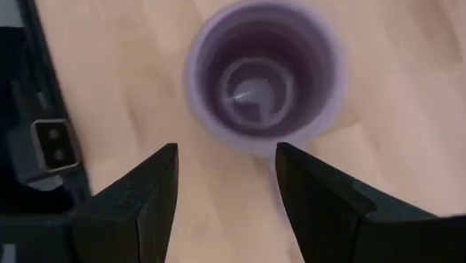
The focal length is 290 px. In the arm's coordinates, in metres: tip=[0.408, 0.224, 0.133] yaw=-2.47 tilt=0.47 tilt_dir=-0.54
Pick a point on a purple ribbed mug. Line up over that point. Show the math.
Purple ribbed mug: at (263, 74)
Going straight down, the gripper lands at: (237, 147)
Offset right in the picture ≈ 0.015 m
Offset up in the picture ≈ 0.053 m
Picture right, in the arm's axes = (cos(yaw), sin(yaw)) = (cos(-2.47), sin(-2.47)) = (-0.783, -0.622)
Picture up, in the arm's axes = (-sin(yaw), cos(yaw)) = (0.622, -0.783)
Move = offset right · picture right + offset up · picture up = 0.015 · (-0.783, -0.622) + 0.053 · (0.622, -0.783) = (0.021, -0.051) m
New position = tip + move = (0.408, 0.224) + (0.021, -0.051) = (0.429, 0.173) m
Distance to move = √(0.021² + (-0.051)²) = 0.055 m
Lined up already (within 0.02 m)? 0.055 ≥ 0.02, so no
